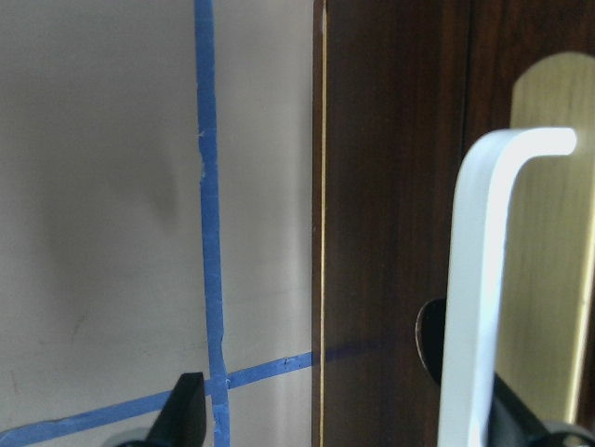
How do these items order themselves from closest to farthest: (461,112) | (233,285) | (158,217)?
(461,112) < (158,217) < (233,285)

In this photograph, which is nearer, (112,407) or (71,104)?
(71,104)

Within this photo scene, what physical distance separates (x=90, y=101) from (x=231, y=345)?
15.3cm

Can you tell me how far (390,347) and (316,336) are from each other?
75mm

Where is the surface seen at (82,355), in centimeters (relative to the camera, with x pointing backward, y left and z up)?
(-22.1, 11.2, -6.7)

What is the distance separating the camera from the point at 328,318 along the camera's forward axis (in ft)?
0.859

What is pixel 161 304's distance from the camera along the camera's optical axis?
0.236 meters

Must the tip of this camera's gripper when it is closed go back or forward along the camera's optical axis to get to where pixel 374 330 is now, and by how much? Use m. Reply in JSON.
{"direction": "forward", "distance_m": 0.061}

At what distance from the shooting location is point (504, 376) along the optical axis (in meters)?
0.140

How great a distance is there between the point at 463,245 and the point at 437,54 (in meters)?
0.087

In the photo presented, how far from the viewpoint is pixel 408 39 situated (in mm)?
180

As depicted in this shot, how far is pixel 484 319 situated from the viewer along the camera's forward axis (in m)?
0.116

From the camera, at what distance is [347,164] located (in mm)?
229

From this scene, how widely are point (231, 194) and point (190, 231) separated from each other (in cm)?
3.1

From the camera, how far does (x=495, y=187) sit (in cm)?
11.0

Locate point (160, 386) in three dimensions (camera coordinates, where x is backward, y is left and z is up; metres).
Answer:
(-0.242, 0.078, -0.090)

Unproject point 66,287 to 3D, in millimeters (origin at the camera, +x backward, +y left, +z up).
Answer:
(-213, 115, -31)

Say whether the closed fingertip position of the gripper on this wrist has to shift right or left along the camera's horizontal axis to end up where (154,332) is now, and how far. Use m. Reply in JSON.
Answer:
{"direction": "left", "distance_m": 0.092}

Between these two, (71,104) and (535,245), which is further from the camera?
(71,104)

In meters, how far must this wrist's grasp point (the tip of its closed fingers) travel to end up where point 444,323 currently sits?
0.053

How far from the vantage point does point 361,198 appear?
0.220 metres

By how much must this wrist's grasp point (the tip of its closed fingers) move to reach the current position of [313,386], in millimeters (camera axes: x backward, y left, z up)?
(-128, 3, -50)

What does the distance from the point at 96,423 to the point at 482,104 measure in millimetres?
240

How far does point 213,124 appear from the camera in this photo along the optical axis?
23.4 cm

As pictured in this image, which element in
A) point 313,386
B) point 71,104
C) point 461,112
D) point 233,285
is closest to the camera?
point 461,112

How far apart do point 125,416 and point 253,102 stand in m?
0.187
